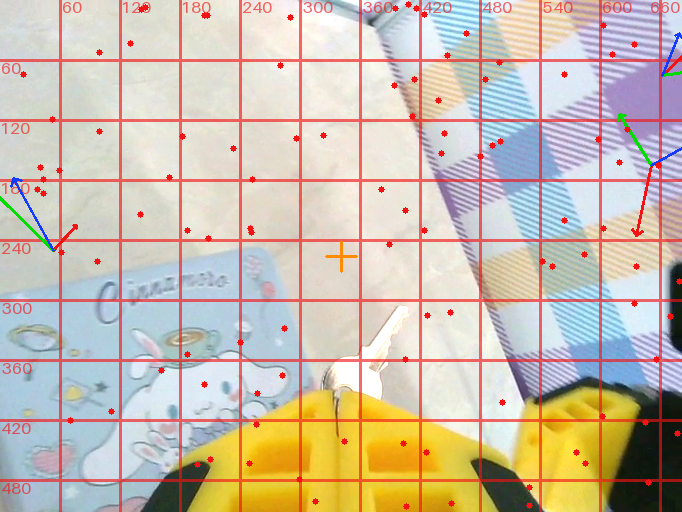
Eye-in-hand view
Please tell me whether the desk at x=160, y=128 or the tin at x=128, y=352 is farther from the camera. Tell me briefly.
The desk is further.

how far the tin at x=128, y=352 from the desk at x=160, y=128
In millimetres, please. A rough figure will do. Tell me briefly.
~220 millimeters

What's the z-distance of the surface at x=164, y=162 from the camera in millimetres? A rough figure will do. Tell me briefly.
About 356 millimeters from the camera.

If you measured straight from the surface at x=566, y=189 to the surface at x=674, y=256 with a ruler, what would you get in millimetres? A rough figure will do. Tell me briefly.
roughly 165 millimeters

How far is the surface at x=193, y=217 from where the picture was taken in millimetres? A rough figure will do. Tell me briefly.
360 millimeters, roughly.

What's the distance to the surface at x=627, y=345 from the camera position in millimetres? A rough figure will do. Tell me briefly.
About 620 millimeters from the camera.

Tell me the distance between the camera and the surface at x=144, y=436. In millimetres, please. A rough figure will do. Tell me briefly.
It's about 215 millimeters away.

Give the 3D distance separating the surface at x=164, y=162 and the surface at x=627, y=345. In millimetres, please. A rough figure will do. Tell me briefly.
About 674 millimeters apart.

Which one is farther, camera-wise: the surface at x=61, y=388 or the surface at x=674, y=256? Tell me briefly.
The surface at x=674, y=256 is the more distant one.

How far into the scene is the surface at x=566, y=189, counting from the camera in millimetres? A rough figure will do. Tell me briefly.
I'd estimate 630 millimeters.

